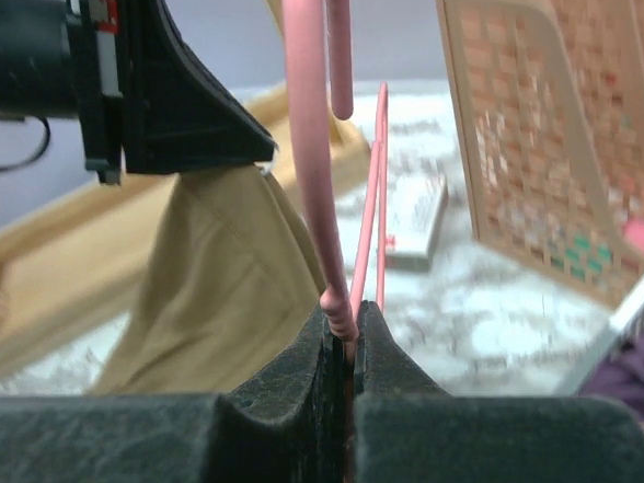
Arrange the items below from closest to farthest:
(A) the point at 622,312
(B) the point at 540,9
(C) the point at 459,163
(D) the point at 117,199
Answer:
(B) the point at 540,9, (A) the point at 622,312, (C) the point at 459,163, (D) the point at 117,199

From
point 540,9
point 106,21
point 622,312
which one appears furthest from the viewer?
point 622,312

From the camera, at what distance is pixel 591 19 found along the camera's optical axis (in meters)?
0.317

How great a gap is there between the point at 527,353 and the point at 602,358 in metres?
0.107

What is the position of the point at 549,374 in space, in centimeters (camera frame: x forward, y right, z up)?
(39.1, 19.7, -11.5)

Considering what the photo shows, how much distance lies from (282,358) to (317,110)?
5.1 centimetres

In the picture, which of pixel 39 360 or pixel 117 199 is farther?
pixel 117 199

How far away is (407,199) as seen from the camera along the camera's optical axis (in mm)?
529

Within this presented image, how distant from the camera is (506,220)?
437 millimetres

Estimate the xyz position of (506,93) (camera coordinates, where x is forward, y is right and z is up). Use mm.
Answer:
(327, 131, 105)

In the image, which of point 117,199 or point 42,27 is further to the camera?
point 117,199

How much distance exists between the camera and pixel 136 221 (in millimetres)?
725

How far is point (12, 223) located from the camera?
74.7 cm

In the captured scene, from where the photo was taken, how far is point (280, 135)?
74.7 centimetres

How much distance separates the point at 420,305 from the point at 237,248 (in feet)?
0.760

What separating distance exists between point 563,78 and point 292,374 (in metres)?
0.278

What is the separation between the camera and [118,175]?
0.823 feet

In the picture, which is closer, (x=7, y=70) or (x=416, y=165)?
(x=7, y=70)

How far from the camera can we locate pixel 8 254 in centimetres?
75.9

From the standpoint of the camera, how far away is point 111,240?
0.716m

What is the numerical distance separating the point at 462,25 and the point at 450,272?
0.254m

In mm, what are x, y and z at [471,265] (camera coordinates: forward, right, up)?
(486, 157, -25)

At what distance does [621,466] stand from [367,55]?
0.767 meters
